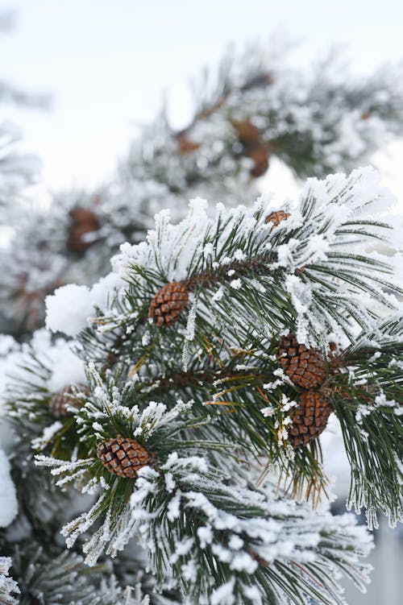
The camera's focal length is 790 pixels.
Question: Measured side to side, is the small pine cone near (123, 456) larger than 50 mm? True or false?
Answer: false

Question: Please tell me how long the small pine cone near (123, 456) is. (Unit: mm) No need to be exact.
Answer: Taking its longest dimension, the small pine cone near (123, 456) measures about 43 mm.

